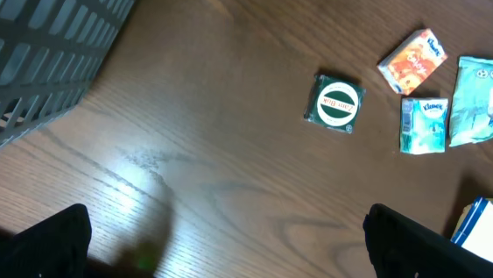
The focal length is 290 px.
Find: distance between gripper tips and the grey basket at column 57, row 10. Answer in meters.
0.159 m in a straight line.
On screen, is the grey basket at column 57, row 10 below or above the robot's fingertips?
The grey basket at column 57, row 10 appears above the robot's fingertips in the photo.
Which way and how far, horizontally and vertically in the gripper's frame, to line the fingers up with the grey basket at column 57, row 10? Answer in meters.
Move 0.100 m to the left and 0.057 m up.
